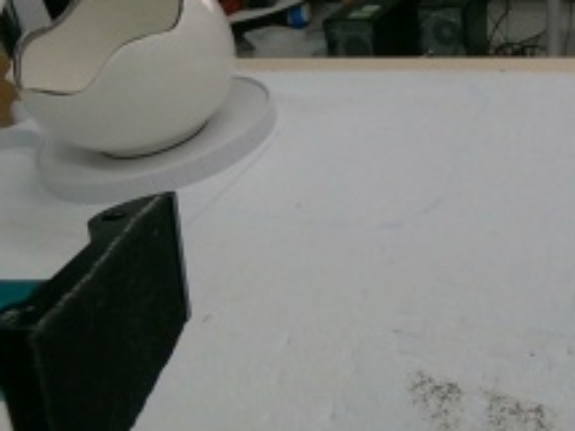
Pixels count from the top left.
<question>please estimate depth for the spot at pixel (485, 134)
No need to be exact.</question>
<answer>The depth is 34 centimeters.</answer>
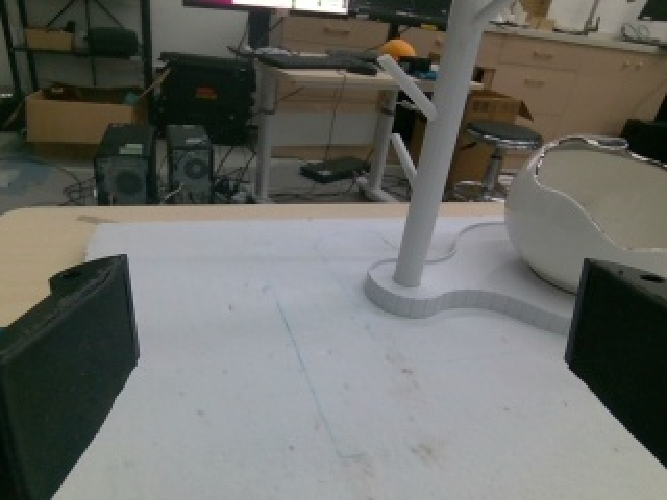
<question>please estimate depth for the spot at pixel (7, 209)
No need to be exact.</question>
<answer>The depth is 170 centimeters.</answer>
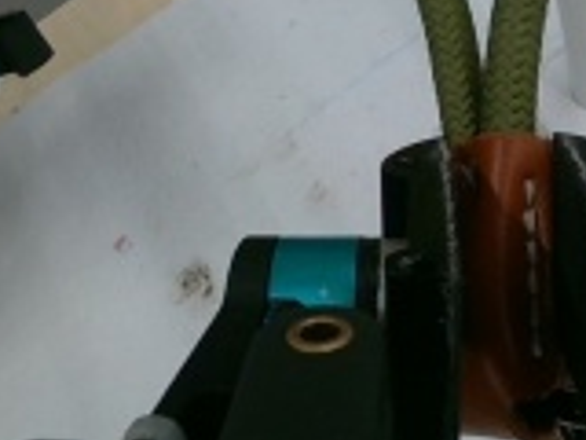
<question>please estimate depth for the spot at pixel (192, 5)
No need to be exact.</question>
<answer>The depth is 48 centimeters.</answer>
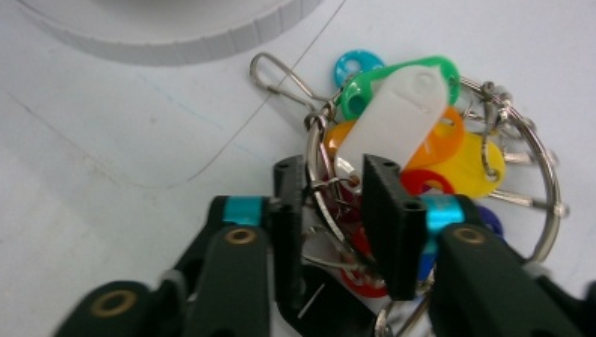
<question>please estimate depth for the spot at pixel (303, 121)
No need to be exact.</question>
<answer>The depth is 13 centimeters.</answer>
